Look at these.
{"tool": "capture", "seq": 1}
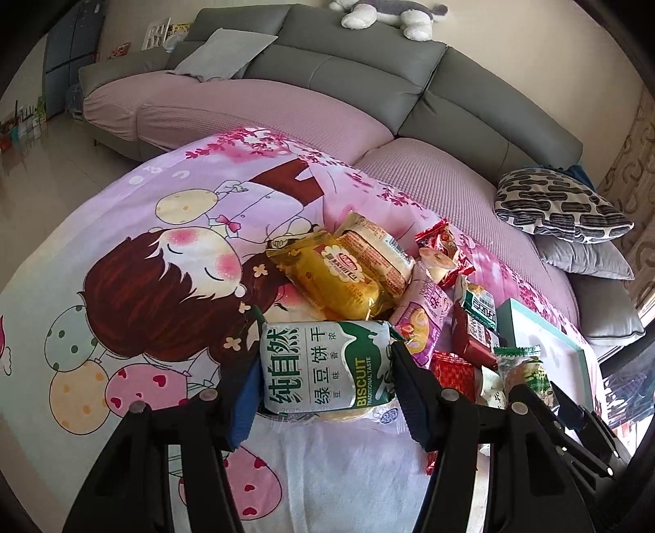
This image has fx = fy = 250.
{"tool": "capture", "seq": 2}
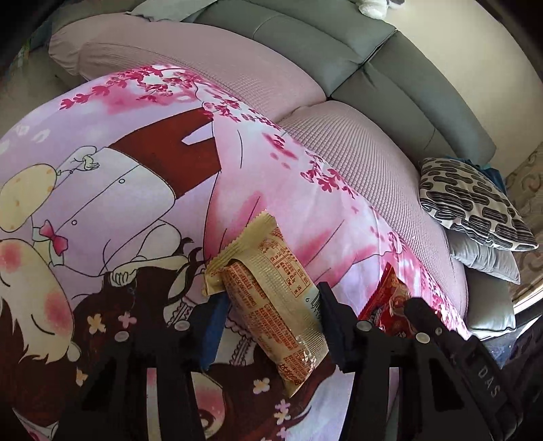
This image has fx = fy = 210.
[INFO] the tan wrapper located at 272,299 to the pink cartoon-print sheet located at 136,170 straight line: 126 millimetres
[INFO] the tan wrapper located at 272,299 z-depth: 92 millimetres
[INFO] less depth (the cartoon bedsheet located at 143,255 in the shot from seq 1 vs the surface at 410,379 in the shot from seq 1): the surface at 410,379 in the shot from seq 1
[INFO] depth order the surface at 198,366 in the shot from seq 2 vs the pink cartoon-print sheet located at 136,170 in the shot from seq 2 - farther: the pink cartoon-print sheet located at 136,170 in the shot from seq 2
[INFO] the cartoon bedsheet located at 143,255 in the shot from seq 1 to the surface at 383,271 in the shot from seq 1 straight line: 228 millimetres
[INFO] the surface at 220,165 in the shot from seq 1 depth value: 288 millimetres
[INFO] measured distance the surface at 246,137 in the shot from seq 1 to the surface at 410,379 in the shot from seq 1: 430 millimetres
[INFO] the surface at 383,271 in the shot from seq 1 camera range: 237 millimetres
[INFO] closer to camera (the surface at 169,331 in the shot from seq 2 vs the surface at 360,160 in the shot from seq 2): the surface at 169,331 in the shot from seq 2
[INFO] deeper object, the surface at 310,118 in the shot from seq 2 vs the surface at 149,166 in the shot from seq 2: the surface at 310,118 in the shot from seq 2
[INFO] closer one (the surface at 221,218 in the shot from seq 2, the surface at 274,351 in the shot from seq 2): the surface at 274,351 in the shot from seq 2
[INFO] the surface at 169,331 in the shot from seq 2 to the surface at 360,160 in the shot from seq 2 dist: 384 millimetres
